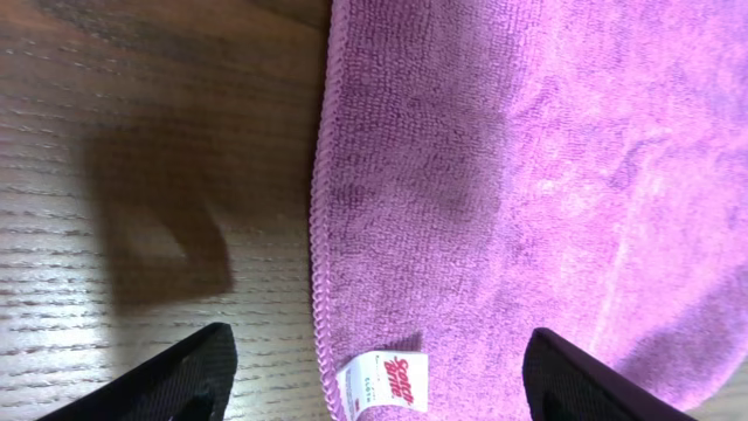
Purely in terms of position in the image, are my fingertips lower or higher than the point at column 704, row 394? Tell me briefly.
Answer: In the image, the fingertips appear higher than the point at column 704, row 394.
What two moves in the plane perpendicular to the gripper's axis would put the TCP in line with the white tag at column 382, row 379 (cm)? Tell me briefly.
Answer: You'd move 0.3 cm right and 3.6 cm down.
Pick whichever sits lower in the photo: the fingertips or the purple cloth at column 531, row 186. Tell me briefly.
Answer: The fingertips are lower in the photo.
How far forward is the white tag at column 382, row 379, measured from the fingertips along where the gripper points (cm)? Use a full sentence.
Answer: Measured along the approach axis, the fingertips are short of the white tag at column 382, row 379 by 2.0 cm.
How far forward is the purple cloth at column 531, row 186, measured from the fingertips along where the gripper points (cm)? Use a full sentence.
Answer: Measured along the approach axis, the fingertips are short of the purple cloth at column 531, row 186 by 6.7 cm.
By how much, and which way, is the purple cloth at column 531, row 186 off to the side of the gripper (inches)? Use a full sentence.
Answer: The left/right gap between the gripper fingers and the purple cloth at column 531, row 186 measures 2.4 in right.
